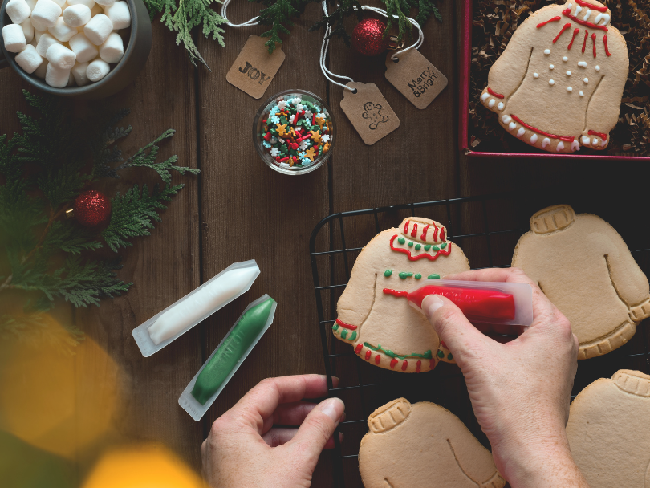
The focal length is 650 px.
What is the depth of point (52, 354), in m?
0.449
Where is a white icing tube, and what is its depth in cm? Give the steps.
Pixel: (195, 307)
Edges: (137, 344), (256, 266)
Apparent span = sqrt((256 - 137)^2 + (344 - 266)^2) = 142 px
Real span ≈ 9.6 cm
Distance from the camera = focal length * real span / apparent span = 650 * 9.6 / 142 = 43.9 cm
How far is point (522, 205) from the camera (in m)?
0.449
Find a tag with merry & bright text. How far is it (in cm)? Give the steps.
Pixel: (415, 77)
Edges: (387, 54), (436, 95)
Apparent span = sqrt((436 - 387)^2 + (95 - 54)^2) = 64 px
Real span ≈ 4.4 cm
Distance from the camera = focal length * real span / apparent span = 650 * 4.4 / 64 = 44.7 cm
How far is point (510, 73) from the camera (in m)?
0.406
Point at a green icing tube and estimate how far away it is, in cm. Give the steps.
Pixel: (231, 351)
Edges: (196, 398), (271, 298)
Apparent span = sqrt((271 - 196)^2 + (398 - 298)^2) = 125 px
Real span ≈ 8.4 cm
Distance from the camera = focal length * real span / apparent span = 650 * 8.4 / 125 = 43.7 cm
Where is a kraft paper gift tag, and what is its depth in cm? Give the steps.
Pixel: (255, 67)
Edges: (241, 89), (278, 44)
Apparent span = sqrt((278 - 241)^2 + (89 - 44)^2) = 58 px
Real span ≈ 4.1 cm
Distance from the camera = focal length * real span / apparent span = 650 * 4.1 / 58 = 45.9 cm
